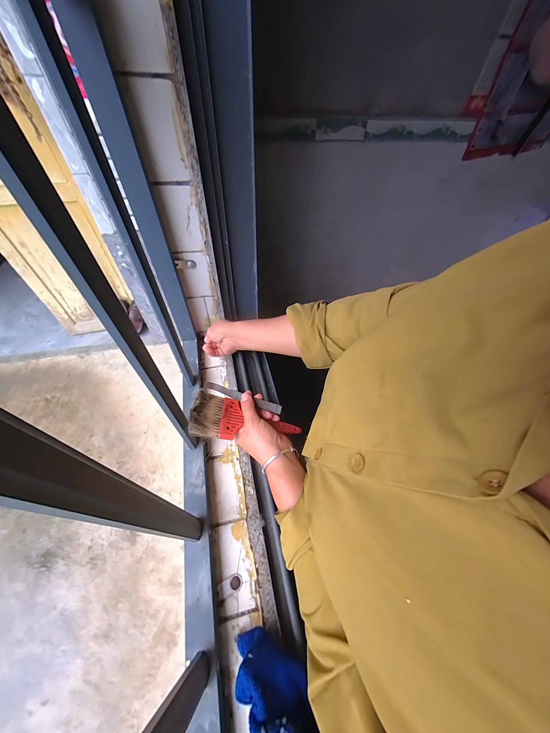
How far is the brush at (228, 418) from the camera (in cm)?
38.3
